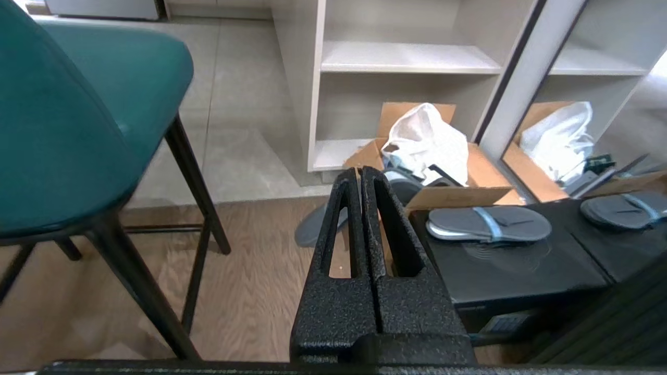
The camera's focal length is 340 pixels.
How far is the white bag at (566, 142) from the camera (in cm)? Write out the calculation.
Real size: about 20.2 cm
Endpoints: (549, 115), (583, 169)
Size in the image = sqrt((583 - 549)^2 + (169 - 115)^2) = 64 px
Depth = focal length * real size / size in the image = 340 * 20.2 / 64 = 107.3 cm
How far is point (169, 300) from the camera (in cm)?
83.6
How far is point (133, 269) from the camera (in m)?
0.444
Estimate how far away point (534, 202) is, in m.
0.907
